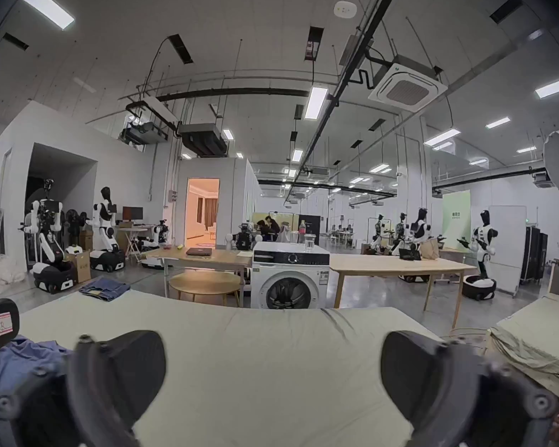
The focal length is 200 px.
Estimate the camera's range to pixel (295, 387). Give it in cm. It's roughly 46.6 cm from the lens.
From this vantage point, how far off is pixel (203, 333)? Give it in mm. The depth is 733 mm.
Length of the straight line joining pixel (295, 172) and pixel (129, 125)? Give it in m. Straight line: 6.569 m.
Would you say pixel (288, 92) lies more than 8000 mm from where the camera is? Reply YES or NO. NO
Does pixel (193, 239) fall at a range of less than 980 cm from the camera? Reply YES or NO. YES
